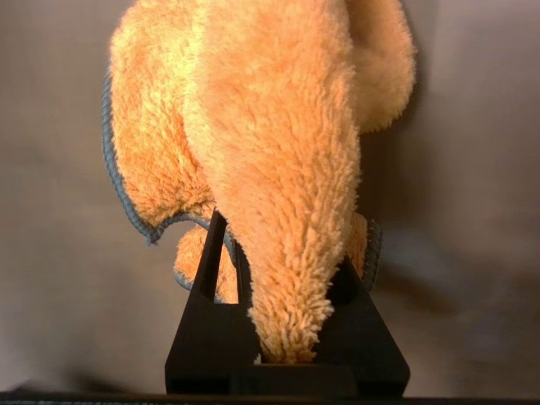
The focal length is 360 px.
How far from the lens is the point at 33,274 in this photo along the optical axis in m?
0.331

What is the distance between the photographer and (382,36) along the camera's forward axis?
0.104 metres

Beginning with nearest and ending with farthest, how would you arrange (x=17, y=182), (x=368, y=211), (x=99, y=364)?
1. (x=368, y=211)
2. (x=17, y=182)
3. (x=99, y=364)

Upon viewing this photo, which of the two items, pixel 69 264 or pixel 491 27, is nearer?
pixel 491 27

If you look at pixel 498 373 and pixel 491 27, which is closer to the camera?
pixel 491 27

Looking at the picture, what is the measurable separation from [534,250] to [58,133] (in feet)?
0.791

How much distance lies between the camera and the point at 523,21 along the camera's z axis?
101 millimetres

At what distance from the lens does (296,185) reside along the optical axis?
74mm

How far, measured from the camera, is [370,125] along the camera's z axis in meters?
0.112

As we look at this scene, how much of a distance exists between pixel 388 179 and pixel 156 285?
17.3 cm

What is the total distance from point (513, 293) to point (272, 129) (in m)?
0.115

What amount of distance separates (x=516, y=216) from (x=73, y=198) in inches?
9.64

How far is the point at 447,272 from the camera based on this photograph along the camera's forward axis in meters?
0.143

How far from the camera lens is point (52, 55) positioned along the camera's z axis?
182 millimetres

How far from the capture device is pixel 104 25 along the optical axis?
0.159 meters

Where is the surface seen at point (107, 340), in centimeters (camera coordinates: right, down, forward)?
(-15.3, 12.9, 32.4)

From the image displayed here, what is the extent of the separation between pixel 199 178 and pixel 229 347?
54 mm

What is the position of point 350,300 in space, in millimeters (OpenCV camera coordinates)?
(18, 23, 85)

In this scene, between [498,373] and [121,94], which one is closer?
[121,94]

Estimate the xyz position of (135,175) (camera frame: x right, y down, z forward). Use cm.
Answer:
(-4.0, -0.8, 10.5)

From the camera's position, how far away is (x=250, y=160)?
76 millimetres

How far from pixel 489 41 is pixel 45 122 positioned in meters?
0.226

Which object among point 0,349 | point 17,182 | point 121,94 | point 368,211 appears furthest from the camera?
point 0,349
